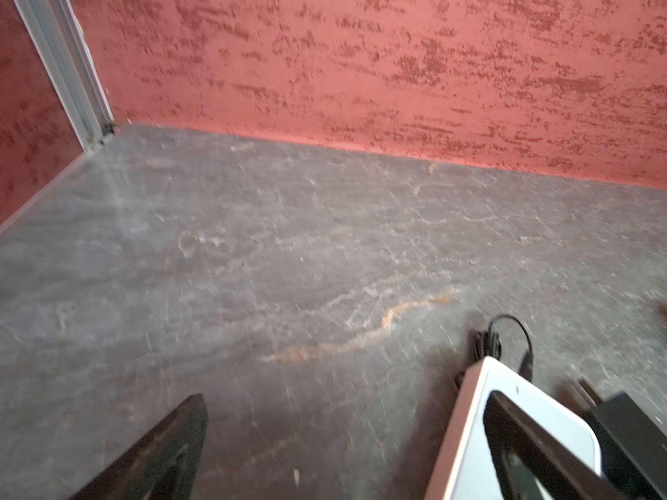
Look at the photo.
[request] What's the camera depth reading for pixel (323, 172)?
[reply] About 36.7 centimetres
[request] Of the two, pixel (149, 54) and pixel (15, 146), which one is farther back?
[reply] Pixel (149, 54)
[request] How far are pixel (323, 172) and pixel (289, 202) from each other?
[reply] About 7.8 centimetres
[request] what is distance of pixel (133, 104) to the camera
[reply] About 39.9 centimetres
[request] distance from camera to pixel (273, 464)?
[reply] About 15.5 centimetres
